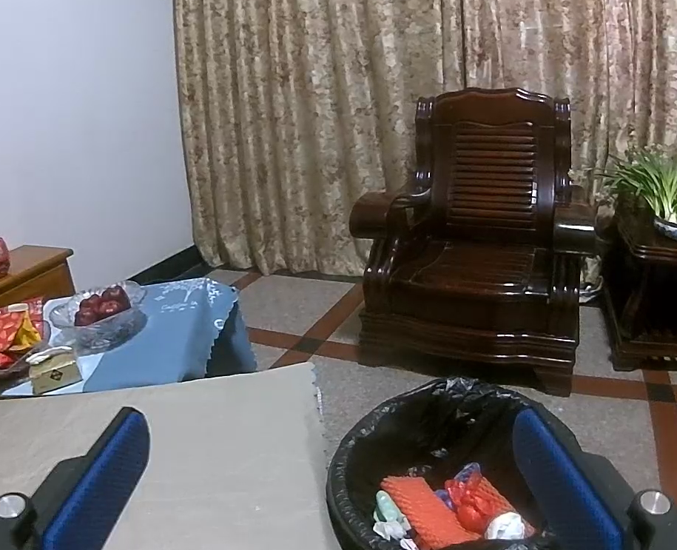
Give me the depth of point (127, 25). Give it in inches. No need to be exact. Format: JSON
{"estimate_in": 86}

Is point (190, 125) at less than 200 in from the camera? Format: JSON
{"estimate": true}

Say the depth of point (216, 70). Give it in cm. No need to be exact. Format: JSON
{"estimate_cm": 249}

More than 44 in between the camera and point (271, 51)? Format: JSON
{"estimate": true}

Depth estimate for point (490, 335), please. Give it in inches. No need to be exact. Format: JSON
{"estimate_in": 57}

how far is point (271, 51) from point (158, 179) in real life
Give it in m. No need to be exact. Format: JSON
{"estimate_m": 1.04}

